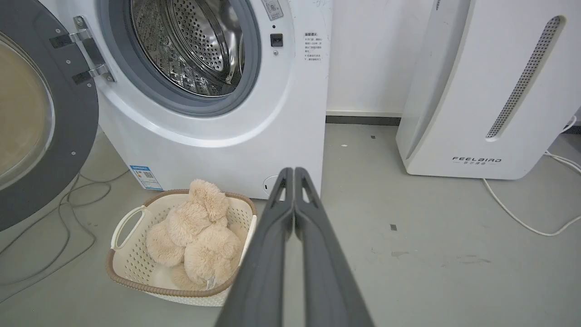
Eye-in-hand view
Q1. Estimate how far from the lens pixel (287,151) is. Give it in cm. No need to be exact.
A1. 56

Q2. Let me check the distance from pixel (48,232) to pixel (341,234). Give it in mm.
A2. 943

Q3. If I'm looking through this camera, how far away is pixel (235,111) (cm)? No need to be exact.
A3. 53

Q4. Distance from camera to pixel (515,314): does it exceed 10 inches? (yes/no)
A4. Yes

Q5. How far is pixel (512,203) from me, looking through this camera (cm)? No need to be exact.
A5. 67

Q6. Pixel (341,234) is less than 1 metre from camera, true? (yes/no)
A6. Yes

